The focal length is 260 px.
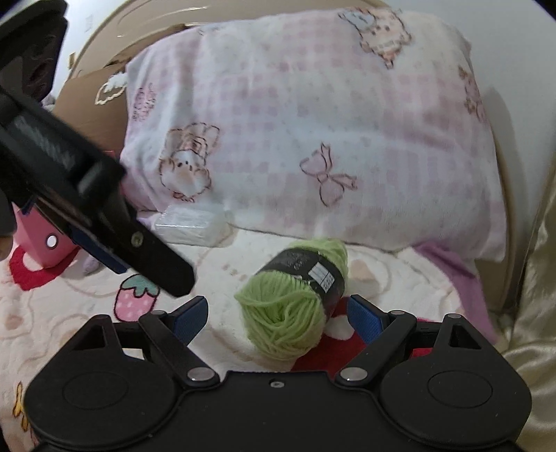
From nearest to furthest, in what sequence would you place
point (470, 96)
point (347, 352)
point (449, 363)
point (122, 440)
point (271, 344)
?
point (122, 440)
point (449, 363)
point (271, 344)
point (347, 352)
point (470, 96)

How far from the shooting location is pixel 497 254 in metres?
0.267

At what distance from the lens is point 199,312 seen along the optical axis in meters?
0.124

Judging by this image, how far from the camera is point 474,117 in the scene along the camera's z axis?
0.233 m

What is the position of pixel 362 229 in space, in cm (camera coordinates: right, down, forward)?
(10.4, -1.5, 30.2)

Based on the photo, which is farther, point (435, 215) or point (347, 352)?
point (435, 215)

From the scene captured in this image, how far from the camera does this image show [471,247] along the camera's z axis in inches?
10.54

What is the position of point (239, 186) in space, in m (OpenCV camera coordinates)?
(-0.050, -0.074, 0.341)

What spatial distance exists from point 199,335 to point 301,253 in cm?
12.0

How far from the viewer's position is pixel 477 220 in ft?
0.822

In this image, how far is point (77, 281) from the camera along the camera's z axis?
265 millimetres

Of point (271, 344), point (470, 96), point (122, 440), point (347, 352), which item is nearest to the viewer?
point (122, 440)

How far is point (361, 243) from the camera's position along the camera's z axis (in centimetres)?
31.5

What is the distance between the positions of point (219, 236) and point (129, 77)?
425 millimetres

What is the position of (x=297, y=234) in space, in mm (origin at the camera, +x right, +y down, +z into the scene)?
(26, -10, 332)

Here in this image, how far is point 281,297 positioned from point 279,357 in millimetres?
49

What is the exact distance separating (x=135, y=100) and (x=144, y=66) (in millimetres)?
78

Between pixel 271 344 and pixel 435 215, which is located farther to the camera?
pixel 435 215

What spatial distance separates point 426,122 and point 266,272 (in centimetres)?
25.8

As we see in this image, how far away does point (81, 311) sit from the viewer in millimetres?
228

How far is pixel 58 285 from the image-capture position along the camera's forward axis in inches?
9.97

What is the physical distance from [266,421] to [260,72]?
0.392 meters

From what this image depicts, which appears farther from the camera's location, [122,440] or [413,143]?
[413,143]
